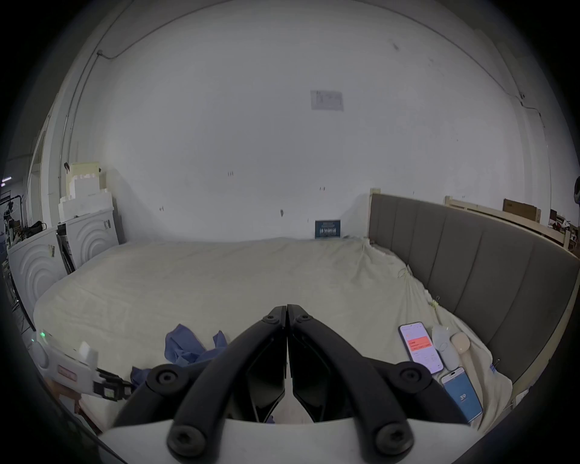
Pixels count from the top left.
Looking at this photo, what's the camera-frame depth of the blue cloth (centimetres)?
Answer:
29.4 cm
